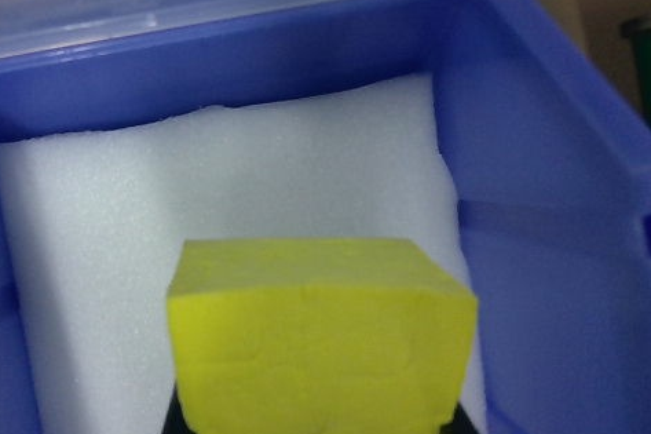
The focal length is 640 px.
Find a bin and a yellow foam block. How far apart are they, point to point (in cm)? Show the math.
Bin: pixel (574, 228), depth ≈ 16.9 cm
Yellow foam block: pixel (319, 350), depth ≈ 12.8 cm
Gap in the image plane ≈ 7.5 cm
Depth gap = 16.9 - 12.8 = 4.1 cm
Total distance = √(gap in the image plane² + depth gap²) = √(7.5² + 4.1²) = 8.5 cm
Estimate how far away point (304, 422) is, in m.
0.131
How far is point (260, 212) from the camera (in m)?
0.243
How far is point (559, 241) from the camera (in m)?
0.179
